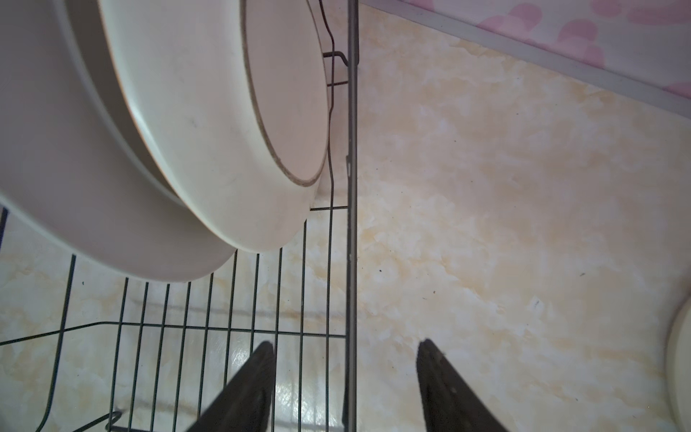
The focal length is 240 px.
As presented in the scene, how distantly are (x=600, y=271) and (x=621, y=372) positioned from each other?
3.11 inches

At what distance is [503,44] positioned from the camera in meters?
0.27

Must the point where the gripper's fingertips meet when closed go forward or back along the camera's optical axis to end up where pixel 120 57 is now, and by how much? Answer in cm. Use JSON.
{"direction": "back", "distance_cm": 1.7}

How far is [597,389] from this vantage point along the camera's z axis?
0.21 m

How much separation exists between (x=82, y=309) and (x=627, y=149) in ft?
2.08

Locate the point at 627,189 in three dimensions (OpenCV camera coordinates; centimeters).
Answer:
(26.7, -2.5, 22.6)

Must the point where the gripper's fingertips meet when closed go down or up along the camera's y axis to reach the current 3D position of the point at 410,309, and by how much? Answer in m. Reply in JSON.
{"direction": "down", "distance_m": 0.036}

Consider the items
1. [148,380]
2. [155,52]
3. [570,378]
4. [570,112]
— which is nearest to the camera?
[155,52]

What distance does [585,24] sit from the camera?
0.790ft

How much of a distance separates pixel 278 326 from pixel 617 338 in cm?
31.3

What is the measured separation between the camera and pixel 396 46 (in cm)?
29.1

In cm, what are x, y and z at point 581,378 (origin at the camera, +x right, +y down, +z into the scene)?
(20.7, 13.1, 21.0)

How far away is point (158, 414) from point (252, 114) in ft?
1.10

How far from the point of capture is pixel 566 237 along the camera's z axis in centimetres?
22.8

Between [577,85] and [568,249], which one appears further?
[577,85]

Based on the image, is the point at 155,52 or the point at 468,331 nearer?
the point at 155,52

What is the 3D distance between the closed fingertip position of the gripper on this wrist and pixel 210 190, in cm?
8.7

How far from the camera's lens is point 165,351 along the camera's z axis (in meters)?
0.28

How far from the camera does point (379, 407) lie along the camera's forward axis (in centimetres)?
23.3

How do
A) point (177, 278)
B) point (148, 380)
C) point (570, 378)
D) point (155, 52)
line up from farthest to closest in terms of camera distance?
point (148, 380) → point (570, 378) → point (177, 278) → point (155, 52)

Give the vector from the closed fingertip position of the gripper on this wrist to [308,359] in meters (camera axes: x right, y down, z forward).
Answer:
(-0.035, 0.088, 0.158)

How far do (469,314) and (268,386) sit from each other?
0.688 ft

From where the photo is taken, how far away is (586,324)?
21.5 cm

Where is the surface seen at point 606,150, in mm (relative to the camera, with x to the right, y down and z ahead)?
(256, -62, 234)

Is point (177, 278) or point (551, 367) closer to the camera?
point (177, 278)

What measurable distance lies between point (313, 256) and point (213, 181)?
0.17m

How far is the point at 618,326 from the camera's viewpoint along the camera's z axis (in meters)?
0.21
